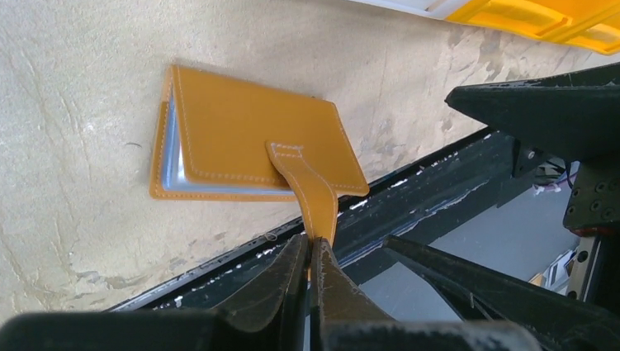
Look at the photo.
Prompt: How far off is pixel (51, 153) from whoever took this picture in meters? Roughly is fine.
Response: 0.19 metres

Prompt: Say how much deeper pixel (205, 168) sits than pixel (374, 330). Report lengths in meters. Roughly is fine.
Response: 0.12 metres

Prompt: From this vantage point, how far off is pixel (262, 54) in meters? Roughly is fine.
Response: 0.21 metres

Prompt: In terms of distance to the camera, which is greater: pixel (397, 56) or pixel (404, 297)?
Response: pixel (404, 297)

